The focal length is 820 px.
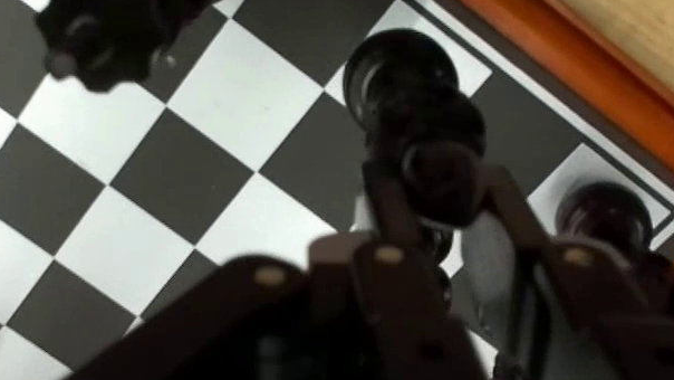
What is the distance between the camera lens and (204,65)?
27.6 centimetres

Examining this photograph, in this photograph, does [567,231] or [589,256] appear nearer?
[589,256]

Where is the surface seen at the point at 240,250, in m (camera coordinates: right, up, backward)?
(-0.036, -0.022, -0.305)

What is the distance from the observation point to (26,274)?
12.39 inches

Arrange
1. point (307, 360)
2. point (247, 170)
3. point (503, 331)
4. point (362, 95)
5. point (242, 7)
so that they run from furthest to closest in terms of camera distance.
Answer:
1. point (247, 170)
2. point (242, 7)
3. point (362, 95)
4. point (503, 331)
5. point (307, 360)

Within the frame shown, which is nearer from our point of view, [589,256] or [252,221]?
[589,256]

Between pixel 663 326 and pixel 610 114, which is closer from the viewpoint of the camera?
pixel 663 326

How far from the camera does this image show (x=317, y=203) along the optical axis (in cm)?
29.6

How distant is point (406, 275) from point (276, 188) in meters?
0.174

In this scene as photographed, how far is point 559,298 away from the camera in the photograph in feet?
0.402

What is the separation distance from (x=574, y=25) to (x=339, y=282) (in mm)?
177

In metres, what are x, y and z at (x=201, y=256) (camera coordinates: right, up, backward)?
(-0.051, -0.025, -0.307)

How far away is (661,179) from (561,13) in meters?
0.067

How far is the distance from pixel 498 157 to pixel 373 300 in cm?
18.0

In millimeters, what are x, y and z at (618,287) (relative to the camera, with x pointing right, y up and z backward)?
(41, -14, -123)

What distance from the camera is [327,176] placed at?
11.46 inches

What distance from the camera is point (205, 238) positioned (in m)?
0.304

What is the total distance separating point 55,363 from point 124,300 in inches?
1.74

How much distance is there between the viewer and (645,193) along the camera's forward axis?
0.944 feet

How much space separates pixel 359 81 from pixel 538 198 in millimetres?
100

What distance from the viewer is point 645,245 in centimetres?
28.2

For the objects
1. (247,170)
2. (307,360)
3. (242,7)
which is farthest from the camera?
(247,170)

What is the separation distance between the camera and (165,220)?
0.302 m
